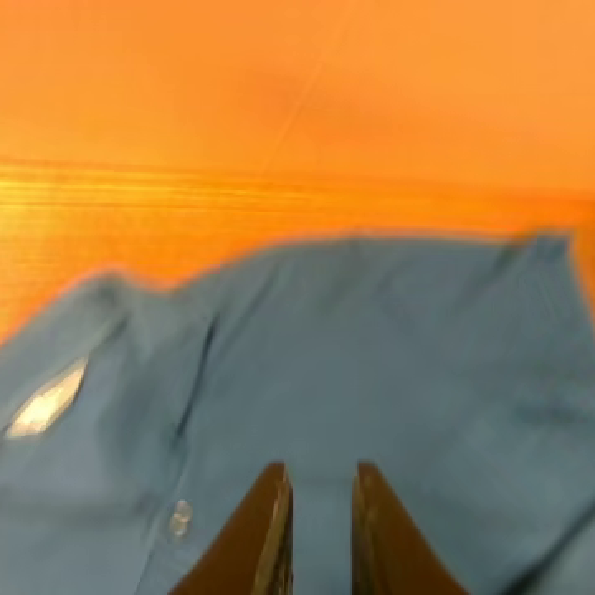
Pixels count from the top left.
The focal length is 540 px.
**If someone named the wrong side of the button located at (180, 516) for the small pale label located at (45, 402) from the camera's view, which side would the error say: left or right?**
right

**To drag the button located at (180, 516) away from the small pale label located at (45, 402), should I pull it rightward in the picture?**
yes

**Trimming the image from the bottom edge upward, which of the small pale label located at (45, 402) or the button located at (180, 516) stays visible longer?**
the small pale label

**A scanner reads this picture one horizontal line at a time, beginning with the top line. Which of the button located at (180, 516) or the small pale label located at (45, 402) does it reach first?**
the small pale label

